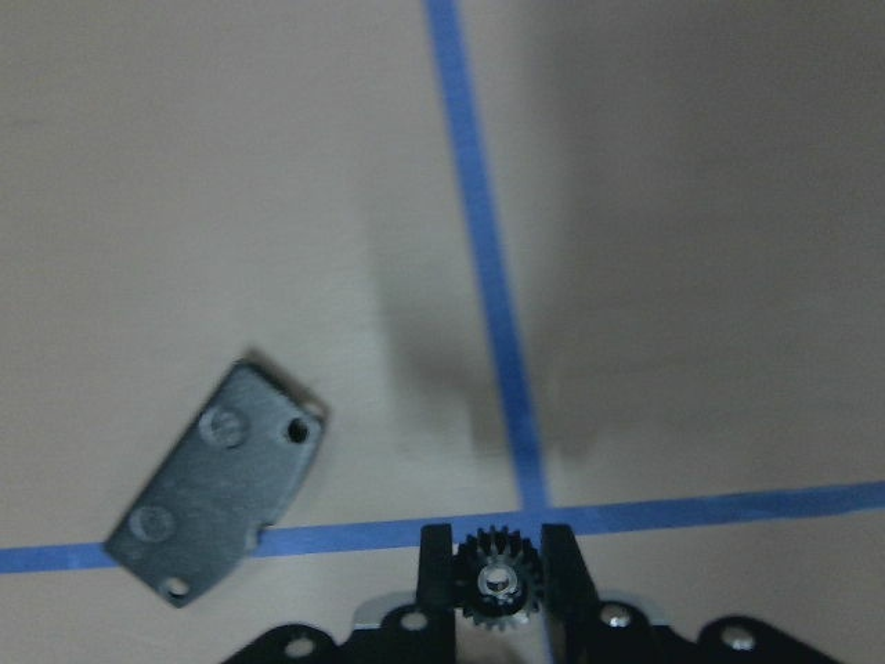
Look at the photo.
Point to a small black bearing gear, then give the depth in millimetres. (Use 'n/a' if it's out of view.) <487, 583>, 151mm
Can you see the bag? No.
From the image, estimate how long the flat black plate really is. (Unit: millimetres)
(Use 'n/a' if it's out of view.) 91mm.
